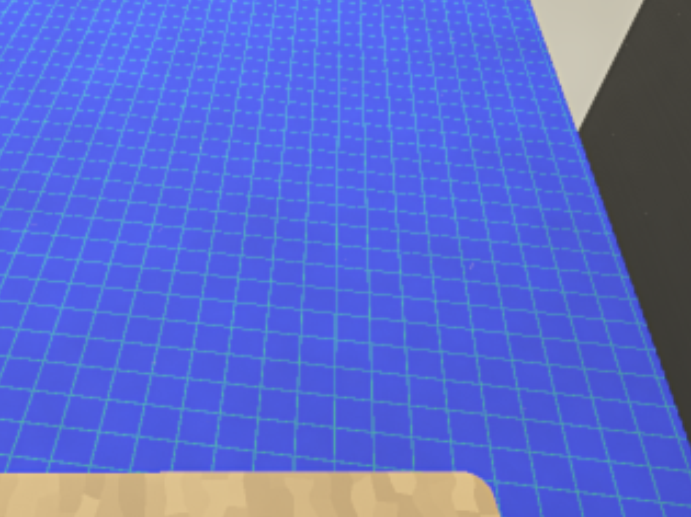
Q: Am I right that the spot at pixel <75, 53> is closer to the camera than the spot at pixel <628, 384>, or not?
A: No
Q: Am I right that the spot at pixel <527, 213> is closer to the camera than the spot at pixel <66, 244>, or not?
A: No
Q: Am I right that the spot at pixel <395, 213> is closer to the camera than the spot at pixel <547, 110>, or not?
A: Yes
Q: Looking at this photo, what's the depth of the spot at pixel <514, 156>?
A: 18.2 inches
Q: dist the spot at pixel <66, 244> to the spot at pixel <514, 156>?
A: 10.6 inches
